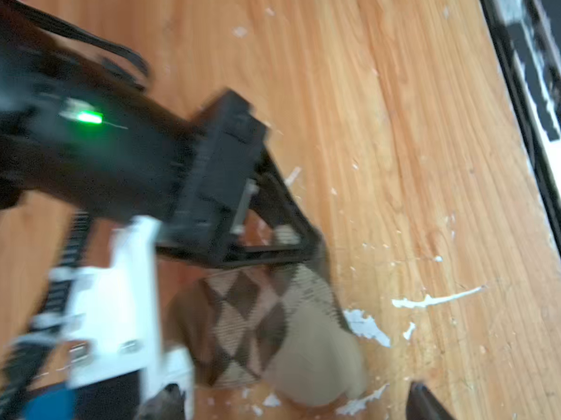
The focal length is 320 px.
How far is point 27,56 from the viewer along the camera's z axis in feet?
0.364

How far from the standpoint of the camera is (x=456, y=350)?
6.96 inches

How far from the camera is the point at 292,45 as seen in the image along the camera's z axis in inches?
10.54

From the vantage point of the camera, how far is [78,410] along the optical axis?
0.123 m

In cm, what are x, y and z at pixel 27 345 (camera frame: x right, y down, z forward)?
(-9.3, 4.7, 12.0)

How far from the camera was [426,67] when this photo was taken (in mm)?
210

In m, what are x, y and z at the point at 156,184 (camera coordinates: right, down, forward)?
(-0.050, -0.009, 0.131)

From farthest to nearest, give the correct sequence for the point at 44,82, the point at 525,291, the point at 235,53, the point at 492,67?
the point at 235,53, the point at 492,67, the point at 525,291, the point at 44,82

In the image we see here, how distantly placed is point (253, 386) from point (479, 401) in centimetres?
14.8

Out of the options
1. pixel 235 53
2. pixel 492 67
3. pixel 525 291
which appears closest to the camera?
pixel 525 291

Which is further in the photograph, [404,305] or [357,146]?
[357,146]

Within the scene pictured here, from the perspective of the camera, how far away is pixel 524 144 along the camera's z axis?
179 mm

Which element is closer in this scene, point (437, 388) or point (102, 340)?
point (102, 340)

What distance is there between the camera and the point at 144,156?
0.422 feet

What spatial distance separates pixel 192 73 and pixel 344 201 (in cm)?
20.6

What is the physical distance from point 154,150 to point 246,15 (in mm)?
224

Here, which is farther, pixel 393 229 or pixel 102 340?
pixel 393 229

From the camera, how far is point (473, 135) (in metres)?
0.190

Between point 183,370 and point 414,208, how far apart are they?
156 mm

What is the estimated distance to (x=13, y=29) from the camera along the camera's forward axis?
0.111 meters

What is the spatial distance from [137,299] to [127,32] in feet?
1.220

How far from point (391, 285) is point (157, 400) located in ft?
0.508

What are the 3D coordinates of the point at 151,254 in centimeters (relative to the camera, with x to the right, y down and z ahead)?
(-5.3, 1.7, 13.3)
